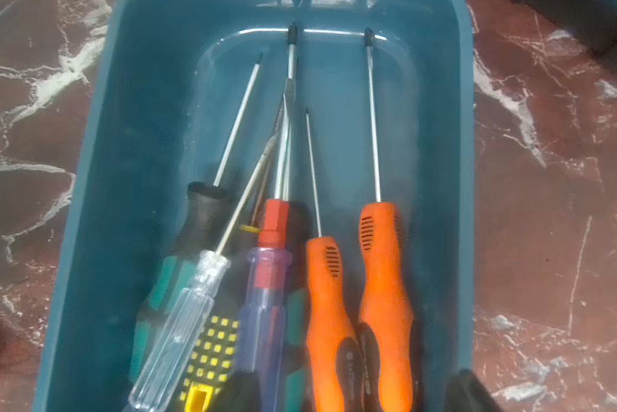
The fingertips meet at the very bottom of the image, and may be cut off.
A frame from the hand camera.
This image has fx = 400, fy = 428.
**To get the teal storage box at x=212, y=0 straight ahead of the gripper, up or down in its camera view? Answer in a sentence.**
To point right at the teal storage box, the image-frame shift for the gripper is up.

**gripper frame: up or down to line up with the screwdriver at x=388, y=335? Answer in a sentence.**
To aim directly at the screwdriver at x=388, y=335, the end effector must shift, in its own frame, down.

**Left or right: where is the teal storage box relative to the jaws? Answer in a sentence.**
In this image, the teal storage box sits on the gripper's left.

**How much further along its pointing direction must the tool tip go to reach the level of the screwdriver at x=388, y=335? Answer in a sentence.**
The gripper's remaining advance to be level with the screwdriver at x=388, y=335 is 71 millimeters.

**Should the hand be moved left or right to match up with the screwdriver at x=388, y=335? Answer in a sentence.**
To line up with the screwdriver at x=388, y=335, the gripper must shift right.

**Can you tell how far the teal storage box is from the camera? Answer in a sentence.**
The teal storage box appears at a camera distance of 219 millimeters.

